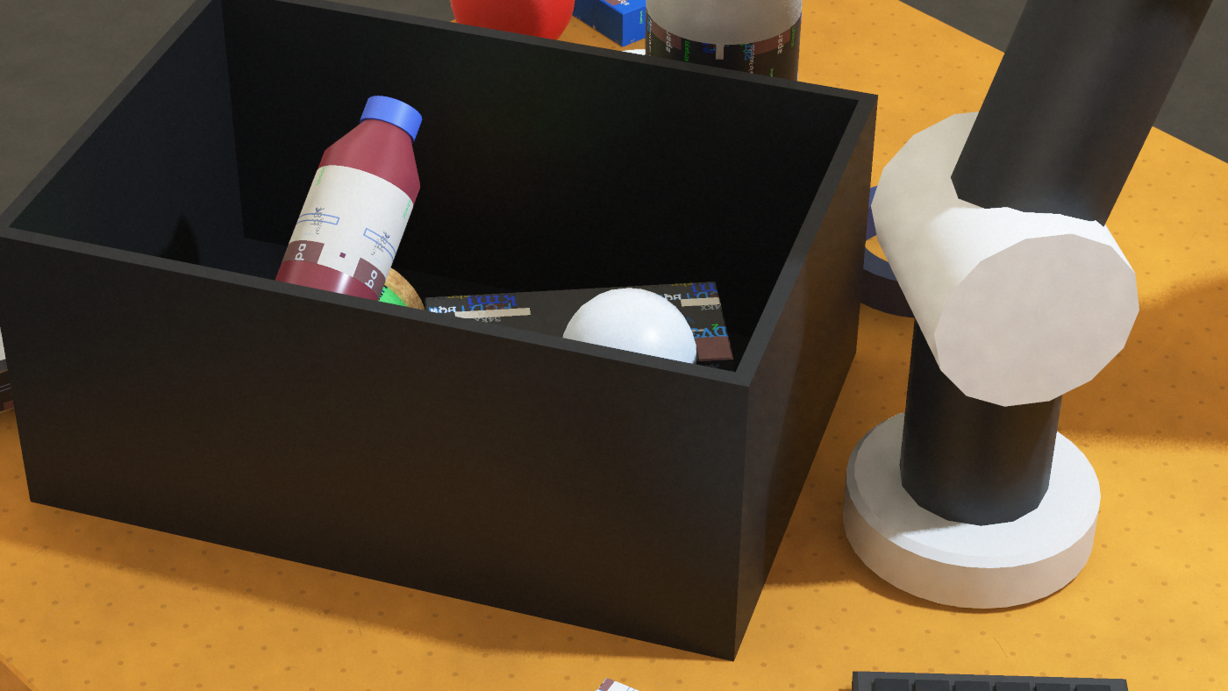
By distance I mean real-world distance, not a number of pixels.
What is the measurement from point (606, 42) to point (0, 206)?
5.341 feet

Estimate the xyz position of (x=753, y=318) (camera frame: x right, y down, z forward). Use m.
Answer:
(0.079, -0.015, 1.417)

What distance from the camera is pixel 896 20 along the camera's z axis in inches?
67.60

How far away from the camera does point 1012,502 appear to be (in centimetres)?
124.5

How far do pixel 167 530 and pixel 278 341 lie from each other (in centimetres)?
15.7

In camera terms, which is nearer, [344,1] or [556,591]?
[556,591]

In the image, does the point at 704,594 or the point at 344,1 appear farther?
the point at 344,1

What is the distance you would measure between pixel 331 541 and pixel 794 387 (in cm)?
24.4

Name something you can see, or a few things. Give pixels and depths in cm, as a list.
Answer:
- bottle [358, 205]: 126.2 cm

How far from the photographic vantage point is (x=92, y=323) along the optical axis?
122.1 centimetres

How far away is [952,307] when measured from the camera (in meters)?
1.14

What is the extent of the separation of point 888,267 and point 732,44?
0.16m

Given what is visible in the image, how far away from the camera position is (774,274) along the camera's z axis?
1.40 metres

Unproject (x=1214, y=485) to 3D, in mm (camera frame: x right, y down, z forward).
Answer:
(318, 74, 1331)

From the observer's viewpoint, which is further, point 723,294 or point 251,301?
point 723,294

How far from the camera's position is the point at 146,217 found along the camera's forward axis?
1362 millimetres

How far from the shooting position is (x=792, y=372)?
4.016 ft

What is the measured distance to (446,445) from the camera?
1.20 meters
